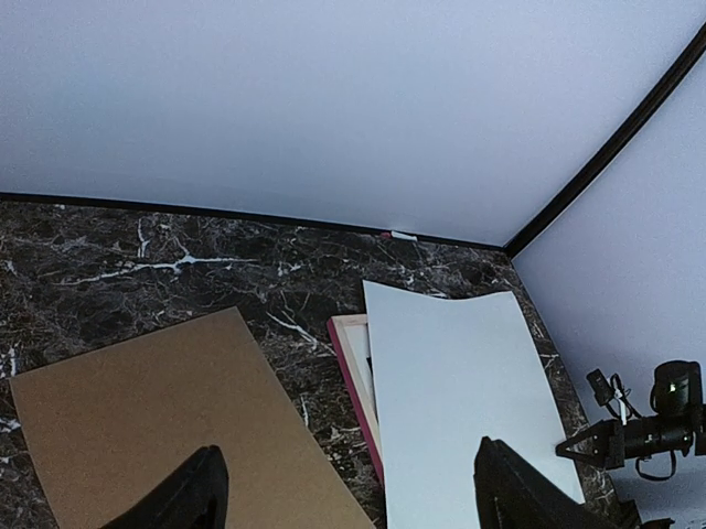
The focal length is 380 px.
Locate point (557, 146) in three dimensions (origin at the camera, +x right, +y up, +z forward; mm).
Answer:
(452, 253, 684)

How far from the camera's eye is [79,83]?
0.35 meters

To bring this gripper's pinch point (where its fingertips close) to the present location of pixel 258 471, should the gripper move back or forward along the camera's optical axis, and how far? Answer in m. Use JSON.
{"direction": "forward", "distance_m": 0.271}

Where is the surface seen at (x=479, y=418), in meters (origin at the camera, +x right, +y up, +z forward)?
(0.214, -0.240, 0.539)

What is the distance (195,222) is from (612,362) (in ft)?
2.92

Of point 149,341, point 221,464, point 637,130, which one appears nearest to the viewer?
point 221,464

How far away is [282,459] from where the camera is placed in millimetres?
384

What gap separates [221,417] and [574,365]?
2.606 ft

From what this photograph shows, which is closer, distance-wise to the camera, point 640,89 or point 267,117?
point 267,117

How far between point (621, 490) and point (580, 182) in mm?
744

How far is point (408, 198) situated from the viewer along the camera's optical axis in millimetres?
699

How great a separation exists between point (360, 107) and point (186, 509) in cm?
53.1

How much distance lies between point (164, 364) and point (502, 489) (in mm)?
404

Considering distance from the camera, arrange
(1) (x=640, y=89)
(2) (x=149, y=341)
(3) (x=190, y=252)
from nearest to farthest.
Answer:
(2) (x=149, y=341), (3) (x=190, y=252), (1) (x=640, y=89)

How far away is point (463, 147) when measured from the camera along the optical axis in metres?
0.63

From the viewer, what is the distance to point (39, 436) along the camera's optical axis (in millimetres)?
271

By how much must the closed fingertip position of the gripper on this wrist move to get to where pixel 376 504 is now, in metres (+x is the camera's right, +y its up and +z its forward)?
(0.038, -0.233, 0.300)

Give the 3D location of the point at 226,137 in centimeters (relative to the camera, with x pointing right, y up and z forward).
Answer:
(-16.3, 18.0, 49.2)

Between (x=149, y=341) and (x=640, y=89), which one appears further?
(x=640, y=89)

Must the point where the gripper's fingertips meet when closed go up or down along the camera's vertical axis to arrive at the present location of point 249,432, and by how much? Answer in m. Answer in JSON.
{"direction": "down", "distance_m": 0.132}

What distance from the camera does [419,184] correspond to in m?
0.68

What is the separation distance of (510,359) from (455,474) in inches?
10.98

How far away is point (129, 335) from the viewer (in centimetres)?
39.1

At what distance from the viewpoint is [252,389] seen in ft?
1.39

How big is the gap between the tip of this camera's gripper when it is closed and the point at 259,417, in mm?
349

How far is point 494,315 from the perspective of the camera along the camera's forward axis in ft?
2.35

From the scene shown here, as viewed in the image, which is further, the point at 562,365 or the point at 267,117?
the point at 562,365
